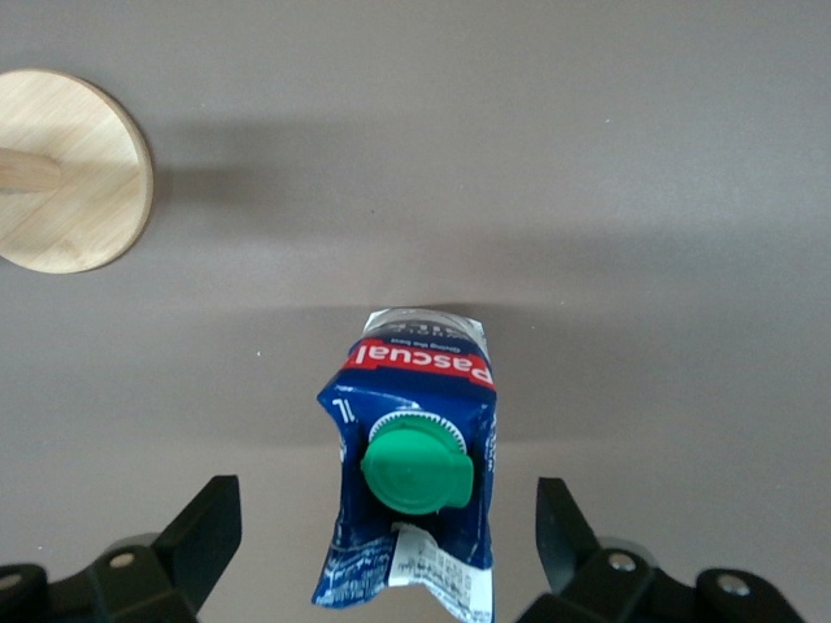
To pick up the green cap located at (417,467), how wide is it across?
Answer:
about 3.4 cm
